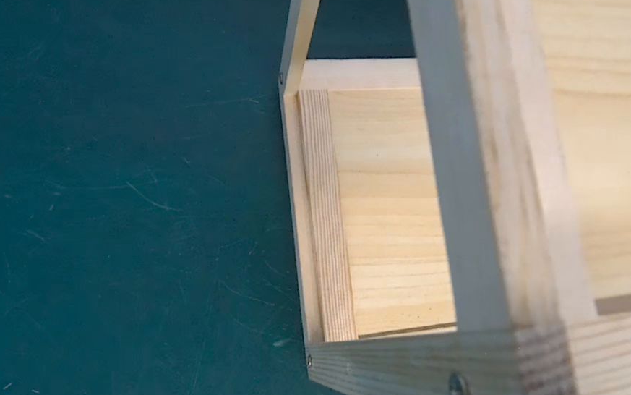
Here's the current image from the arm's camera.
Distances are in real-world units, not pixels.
distance between the point at <225, 381> and the point at <33, 363>: 10cm.
the point at <365, 189> depth estimate: 29cm.
distance from camera to the point at <225, 381>: 28cm.
the point at <601, 27> ↔ the point at <300, 120> distance: 19cm.
deeper object, the point at <623, 200> vs the point at <365, 134>: The point at <365, 134>.
